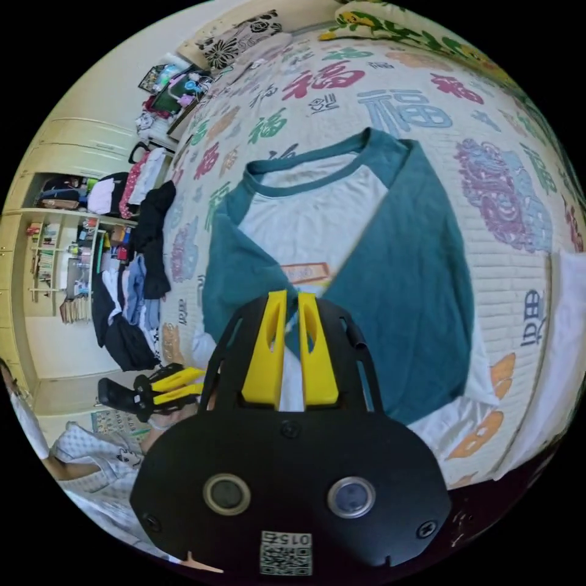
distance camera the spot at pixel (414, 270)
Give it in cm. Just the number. 15.3
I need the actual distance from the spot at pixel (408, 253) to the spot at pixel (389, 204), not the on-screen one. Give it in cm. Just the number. 6.2
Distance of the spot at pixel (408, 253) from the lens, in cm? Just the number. 15.6
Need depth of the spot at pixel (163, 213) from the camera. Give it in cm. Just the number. 50.7
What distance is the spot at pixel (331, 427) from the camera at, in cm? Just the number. 4.4
